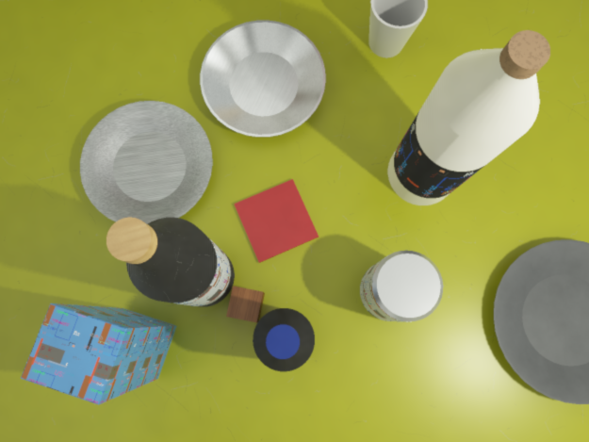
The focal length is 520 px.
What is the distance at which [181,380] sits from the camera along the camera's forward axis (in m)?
0.621

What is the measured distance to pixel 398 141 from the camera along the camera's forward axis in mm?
678

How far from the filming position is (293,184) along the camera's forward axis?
0.662 m

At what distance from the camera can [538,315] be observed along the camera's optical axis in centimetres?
63.3

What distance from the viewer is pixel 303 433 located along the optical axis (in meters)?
0.610

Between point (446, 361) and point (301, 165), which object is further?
point (301, 165)

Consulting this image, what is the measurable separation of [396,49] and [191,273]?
421mm

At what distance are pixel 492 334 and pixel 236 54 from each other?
0.487 metres

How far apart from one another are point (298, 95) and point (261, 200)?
14.9 centimetres

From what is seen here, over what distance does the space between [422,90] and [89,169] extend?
445 mm

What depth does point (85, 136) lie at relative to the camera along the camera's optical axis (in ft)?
2.226

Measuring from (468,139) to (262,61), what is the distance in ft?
1.161

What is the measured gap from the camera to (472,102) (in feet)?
1.352

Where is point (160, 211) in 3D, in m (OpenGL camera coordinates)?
(-0.168, 0.012, -0.647)

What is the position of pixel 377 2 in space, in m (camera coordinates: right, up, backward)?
(0.104, 0.274, -0.647)

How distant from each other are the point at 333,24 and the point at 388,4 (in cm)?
8.2

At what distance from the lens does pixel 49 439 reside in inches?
23.93

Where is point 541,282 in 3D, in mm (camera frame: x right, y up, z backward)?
(307, -76, -640)

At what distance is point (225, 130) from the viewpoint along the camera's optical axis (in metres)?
0.681
